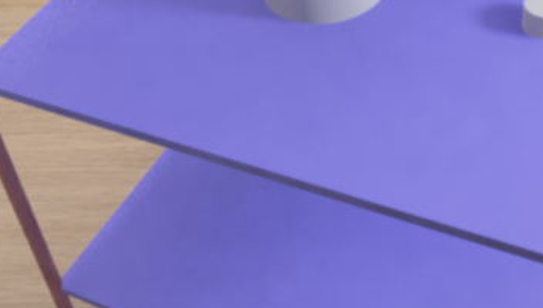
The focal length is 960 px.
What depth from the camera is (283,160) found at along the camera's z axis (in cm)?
40.9

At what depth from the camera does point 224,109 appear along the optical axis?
1.430ft

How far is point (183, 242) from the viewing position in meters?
0.606

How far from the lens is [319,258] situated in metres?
0.586

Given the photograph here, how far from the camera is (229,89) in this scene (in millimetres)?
445
